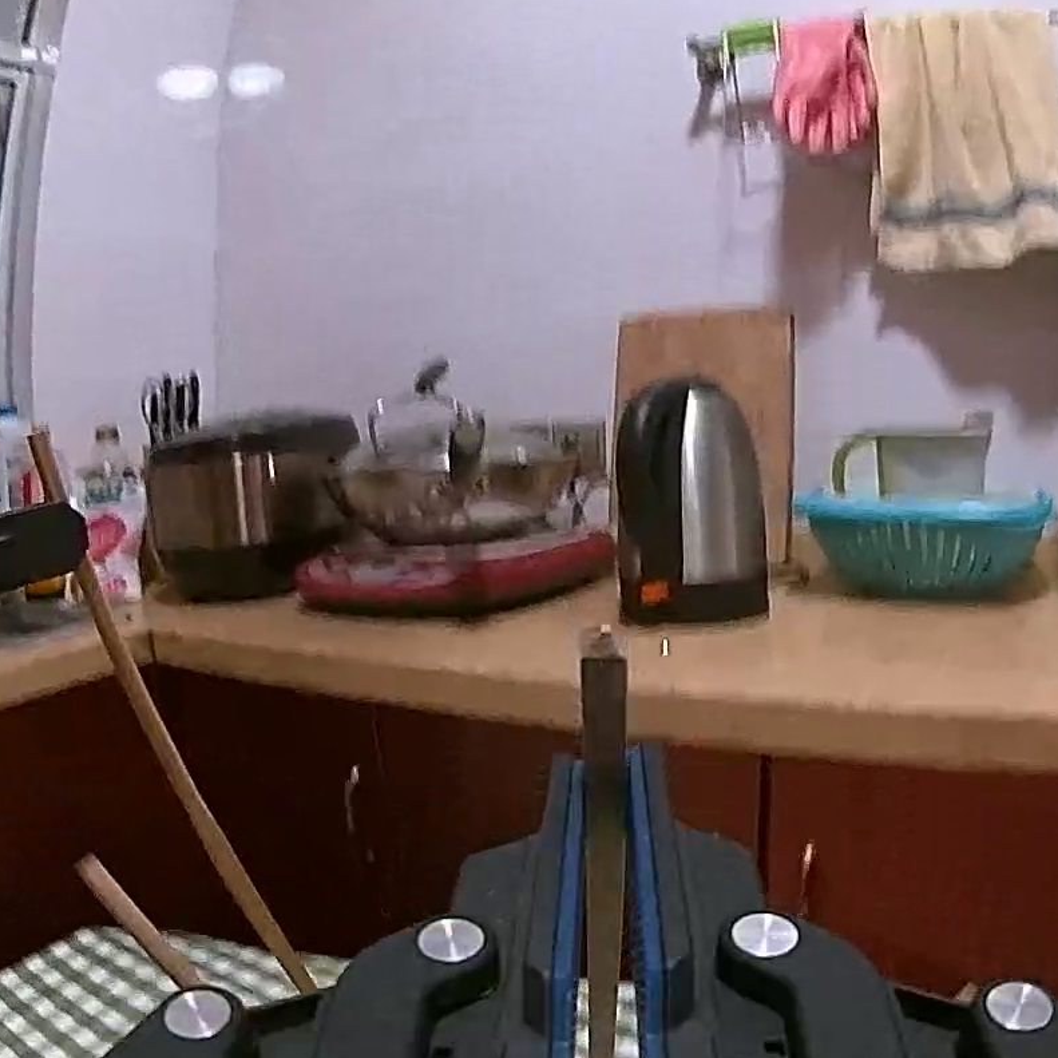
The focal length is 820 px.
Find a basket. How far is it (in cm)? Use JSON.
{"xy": [880, 545], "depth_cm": 78.8}
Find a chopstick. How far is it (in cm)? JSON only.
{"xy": [145, 936], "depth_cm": 22.2}
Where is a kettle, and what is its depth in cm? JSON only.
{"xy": [688, 466], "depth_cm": 72.4}
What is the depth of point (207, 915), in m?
0.914
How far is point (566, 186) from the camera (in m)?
1.158
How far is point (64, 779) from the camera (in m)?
0.751
